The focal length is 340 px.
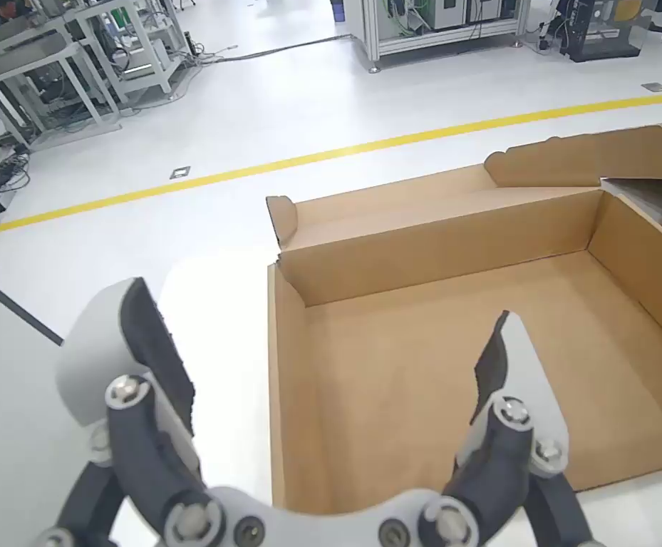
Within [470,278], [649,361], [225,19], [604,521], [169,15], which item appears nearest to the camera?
[604,521]

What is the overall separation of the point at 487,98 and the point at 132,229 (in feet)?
7.784

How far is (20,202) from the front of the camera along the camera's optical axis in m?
2.456

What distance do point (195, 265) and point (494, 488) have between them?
1.411 feet

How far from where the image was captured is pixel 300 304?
33.8 centimetres

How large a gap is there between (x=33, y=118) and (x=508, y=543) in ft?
15.614

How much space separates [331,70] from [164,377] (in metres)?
3.544

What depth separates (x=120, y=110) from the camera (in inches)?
130.56

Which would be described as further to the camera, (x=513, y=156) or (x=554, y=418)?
(x=513, y=156)

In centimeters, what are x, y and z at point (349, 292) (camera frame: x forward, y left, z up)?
(35.1, -1.9, -1.9)

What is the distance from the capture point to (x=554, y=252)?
0.347 m

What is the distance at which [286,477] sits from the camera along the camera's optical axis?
0.607ft

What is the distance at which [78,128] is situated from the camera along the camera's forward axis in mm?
3295

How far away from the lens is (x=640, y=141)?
0.350m

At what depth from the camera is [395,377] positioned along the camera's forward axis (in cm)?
28.5

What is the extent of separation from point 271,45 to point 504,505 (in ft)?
15.571

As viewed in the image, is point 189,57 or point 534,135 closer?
point 534,135

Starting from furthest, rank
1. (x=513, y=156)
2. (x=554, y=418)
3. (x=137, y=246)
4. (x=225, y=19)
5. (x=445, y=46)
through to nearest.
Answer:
(x=225, y=19) > (x=445, y=46) > (x=137, y=246) > (x=513, y=156) > (x=554, y=418)

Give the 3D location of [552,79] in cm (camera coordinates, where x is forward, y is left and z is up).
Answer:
(234.8, -150.8, 132.1)

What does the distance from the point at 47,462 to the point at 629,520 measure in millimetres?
674

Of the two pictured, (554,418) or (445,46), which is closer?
(554,418)

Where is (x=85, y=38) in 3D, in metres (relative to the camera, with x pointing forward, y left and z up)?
(2.994, 2.232, 2.146)

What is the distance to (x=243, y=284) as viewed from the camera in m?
0.404
